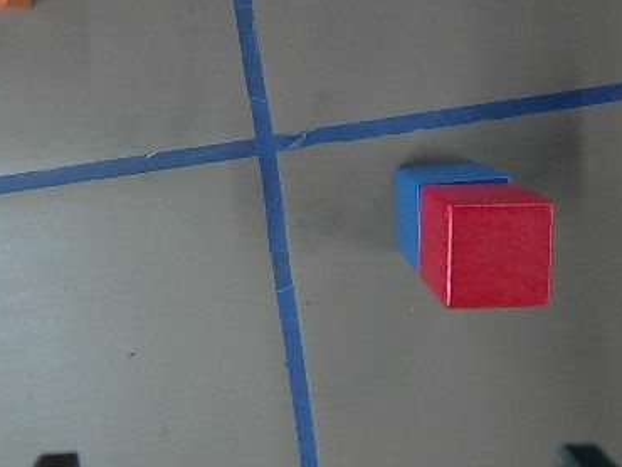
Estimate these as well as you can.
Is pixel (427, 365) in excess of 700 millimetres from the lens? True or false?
false
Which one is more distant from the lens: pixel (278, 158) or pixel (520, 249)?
pixel (278, 158)
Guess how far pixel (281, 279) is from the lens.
449 millimetres
